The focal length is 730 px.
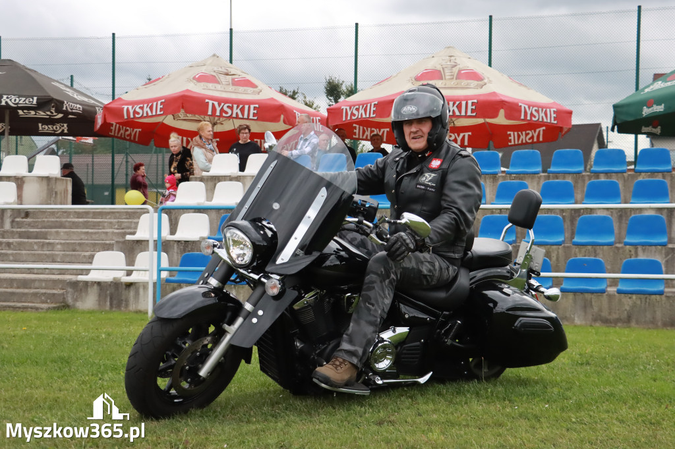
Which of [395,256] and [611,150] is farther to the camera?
[611,150]

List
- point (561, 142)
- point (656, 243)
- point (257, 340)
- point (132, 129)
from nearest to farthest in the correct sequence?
point (257, 340) → point (656, 243) → point (132, 129) → point (561, 142)

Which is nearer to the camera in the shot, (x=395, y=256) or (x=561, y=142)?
(x=395, y=256)

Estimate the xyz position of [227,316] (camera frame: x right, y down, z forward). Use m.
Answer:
(-0.54, 0.45, 3.57)

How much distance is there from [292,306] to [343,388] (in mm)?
489

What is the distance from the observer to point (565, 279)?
8.13 metres

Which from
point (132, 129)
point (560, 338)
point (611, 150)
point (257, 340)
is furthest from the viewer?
point (132, 129)

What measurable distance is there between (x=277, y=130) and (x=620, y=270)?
24.1 feet

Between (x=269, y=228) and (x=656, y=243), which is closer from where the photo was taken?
(x=269, y=228)

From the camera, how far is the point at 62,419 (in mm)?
3611

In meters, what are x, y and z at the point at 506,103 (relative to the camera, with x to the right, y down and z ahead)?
(2.42, -1.73, 10.47)

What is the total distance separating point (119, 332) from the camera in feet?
22.3

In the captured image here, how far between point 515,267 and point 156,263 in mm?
4787

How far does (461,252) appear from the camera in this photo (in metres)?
4.26

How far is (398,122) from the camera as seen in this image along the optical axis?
434 centimetres

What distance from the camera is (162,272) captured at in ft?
27.8

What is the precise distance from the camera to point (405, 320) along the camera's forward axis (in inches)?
163

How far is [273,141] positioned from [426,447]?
1749 millimetres

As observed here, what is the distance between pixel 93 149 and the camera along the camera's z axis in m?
19.5

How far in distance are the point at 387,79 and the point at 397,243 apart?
8.85 meters

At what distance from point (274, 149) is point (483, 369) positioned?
1960 millimetres

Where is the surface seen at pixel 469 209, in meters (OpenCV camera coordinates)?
(0.73, -0.09, 4.06)

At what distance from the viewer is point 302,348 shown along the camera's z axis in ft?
12.5
